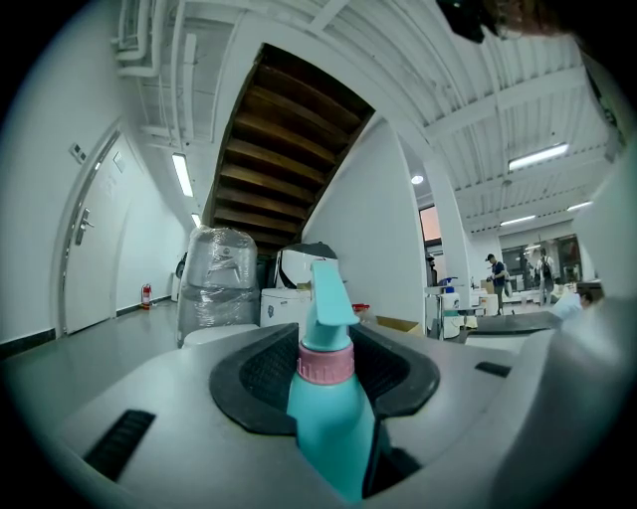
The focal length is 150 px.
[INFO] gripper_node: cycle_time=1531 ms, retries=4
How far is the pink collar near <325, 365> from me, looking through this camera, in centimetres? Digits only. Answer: 6.6
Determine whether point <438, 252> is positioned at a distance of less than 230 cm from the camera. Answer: nope
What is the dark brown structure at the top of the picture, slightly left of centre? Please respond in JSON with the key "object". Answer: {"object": "the underside of a staircase"}
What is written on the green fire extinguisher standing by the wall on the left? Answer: The fire extinguisher is red, not green.
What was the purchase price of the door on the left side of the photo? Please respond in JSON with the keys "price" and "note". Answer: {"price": null, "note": "The price cannot be determined from the photo."}
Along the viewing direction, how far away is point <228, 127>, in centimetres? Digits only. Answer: 100.3
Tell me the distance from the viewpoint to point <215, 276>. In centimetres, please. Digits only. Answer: 86.9
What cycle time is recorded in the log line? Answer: The recorded cycle time is 1531 ms.
